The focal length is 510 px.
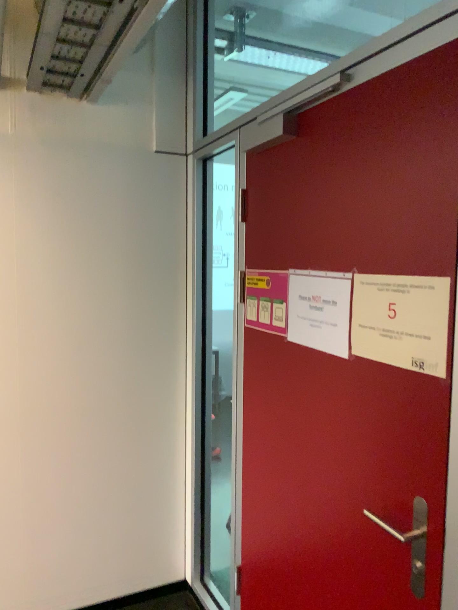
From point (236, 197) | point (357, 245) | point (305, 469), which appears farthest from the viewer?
point (236, 197)

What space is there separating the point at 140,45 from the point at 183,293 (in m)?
1.13

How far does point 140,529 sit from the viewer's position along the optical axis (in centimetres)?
241

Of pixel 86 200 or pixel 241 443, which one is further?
pixel 86 200

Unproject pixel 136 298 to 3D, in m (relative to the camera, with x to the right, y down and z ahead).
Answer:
(-0.42, 0.00, 2.33)

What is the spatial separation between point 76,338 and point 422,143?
5.38ft

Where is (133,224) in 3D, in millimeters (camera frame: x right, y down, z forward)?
(-428, -337, 2299)

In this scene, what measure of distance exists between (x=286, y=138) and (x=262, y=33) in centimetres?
178

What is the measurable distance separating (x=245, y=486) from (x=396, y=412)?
0.92m

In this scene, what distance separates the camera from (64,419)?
2217 mm

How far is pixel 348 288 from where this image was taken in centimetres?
133

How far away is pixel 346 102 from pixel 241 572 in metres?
1.72

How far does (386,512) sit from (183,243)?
151 cm

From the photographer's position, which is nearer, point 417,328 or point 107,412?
point 417,328

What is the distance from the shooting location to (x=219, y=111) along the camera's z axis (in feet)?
8.20

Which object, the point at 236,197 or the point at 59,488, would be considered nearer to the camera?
the point at 236,197

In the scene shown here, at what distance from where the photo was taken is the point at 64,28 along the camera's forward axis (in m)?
1.60

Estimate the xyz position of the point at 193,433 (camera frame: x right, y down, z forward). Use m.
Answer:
(-0.16, 0.64, 2.39)

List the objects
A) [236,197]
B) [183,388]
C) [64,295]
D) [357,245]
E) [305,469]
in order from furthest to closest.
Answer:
[183,388]
[64,295]
[236,197]
[305,469]
[357,245]

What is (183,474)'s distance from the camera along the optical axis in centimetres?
246

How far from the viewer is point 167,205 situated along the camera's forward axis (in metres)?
2.36

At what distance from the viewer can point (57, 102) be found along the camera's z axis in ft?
7.00

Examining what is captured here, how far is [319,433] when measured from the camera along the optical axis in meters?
1.46
